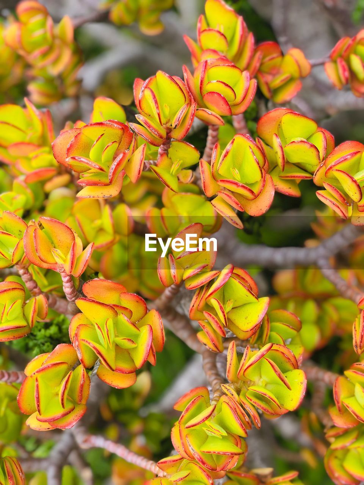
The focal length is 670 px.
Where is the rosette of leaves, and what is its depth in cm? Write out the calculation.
Location: (115, 332)
Endpoints: (93, 279), (134, 382)
Size in pixels = √((134 − 93)² + (382 − 279)²) = 111 px
Actual size ≈ 7.8 cm
Distance from the camera = focal length × actual size ÷ size in pixels = 670 × 7.8 ÷ 111 = 47.1 cm
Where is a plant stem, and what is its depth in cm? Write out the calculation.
Location: (120, 453)
Endpoints: (83, 437), (166, 473)
Size in pixels = √((166 − 83)² + (473 − 437)²) = 90 px
Actual size ≈ 7.2 cm
Distance from the camera = focal length × actual size ÷ size in pixels = 670 × 7.2 ÷ 90 = 53.6 cm
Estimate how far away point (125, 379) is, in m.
0.475
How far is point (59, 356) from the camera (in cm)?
47.2
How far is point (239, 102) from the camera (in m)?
0.499
